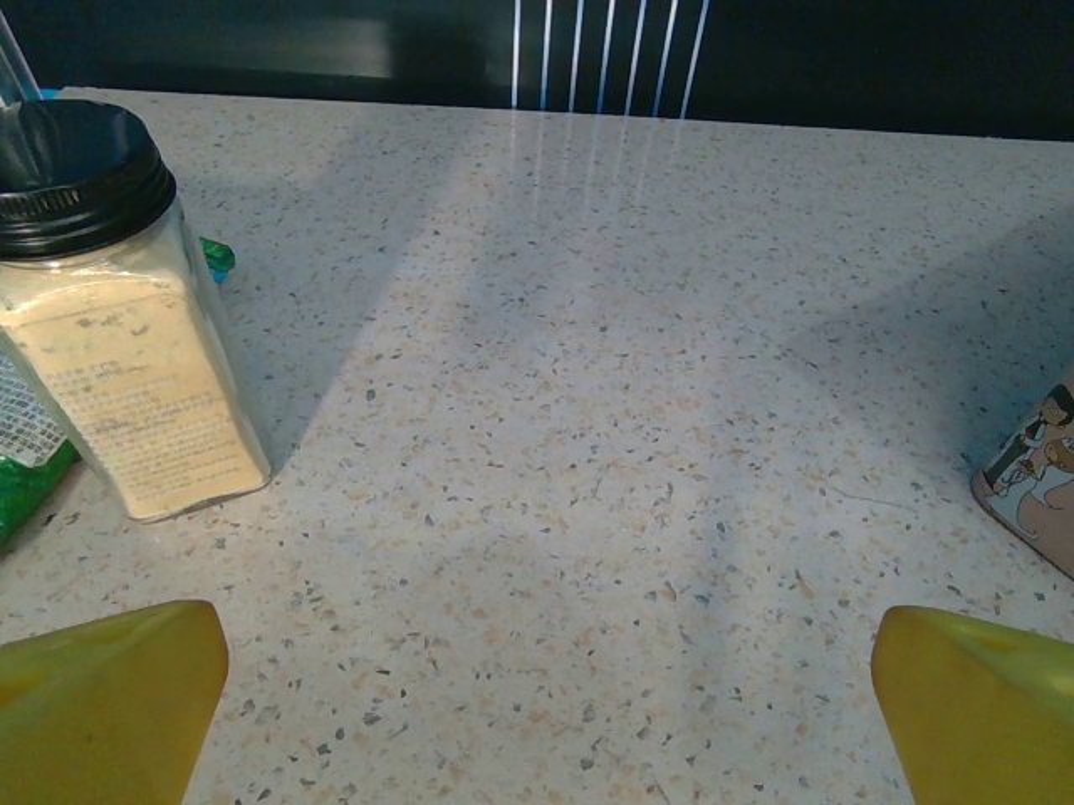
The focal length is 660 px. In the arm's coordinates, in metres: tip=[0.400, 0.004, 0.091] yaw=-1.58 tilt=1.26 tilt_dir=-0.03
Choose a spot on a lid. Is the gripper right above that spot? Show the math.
Lid: pixel (88, 180)
Going straight down, the gripper lands at: (518, 796)
Error right in the picture ~ -0.094 m
Error up in the picture ~ 0.077 m
Picture right, in the arm's axes = (cos(yaw), sin(yaw)) = (cos(-1.58), sin(-1.58)) = (-0.009, -1.000)
Picture up, in the arm's axes = (-sin(yaw), cos(yaw)) = (1.000, -0.009)
Move = error right * picture right + error up * picture up = -0.094 * (-0.009, -1.000) + 0.077 * (1.000, -0.009) = (0.078, 0.093) m
New position = tip + move = (0.400, 0.004) + (0.078, 0.093) = (0.478, 0.097) m
Distance to move = sqrt(0.078**2 + 0.093**2) = 0.121 m
Lined up (within 0.02 m)? 0.121 >= 0.02, so no
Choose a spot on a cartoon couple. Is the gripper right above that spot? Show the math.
Cartoon couple: pixel (1027, 493)
Going straight down, the gripper lands at: (518, 796)
Error right in the picture ~ 0.152 m
Error up in the picture ~ 0.082 m
Picture right, in the arm's axes = (cos(yaw), sin(yaw)) = (cos(-1.58), sin(-1.58)) = (-0.009, -1.000)
Picture up, in the arm's axes = (-sin(yaw), cos(yaw)) = (1.000, -0.009)
Move = error right * picture right + error up * picture up = 0.152 * (-0.009, -1.000) + 0.082 * (1.000, -0.009) = (0.081, -0.153) m
New position = tip + move = (0.400, 0.004) + (0.081, -0.153) = (0.481, -0.149) m
Distance to move = sqrt(0.081**2 + (-0.153)**2) = 0.173 m
Lined up (within 0.02 m)? 0.173 >= 0.02, so no
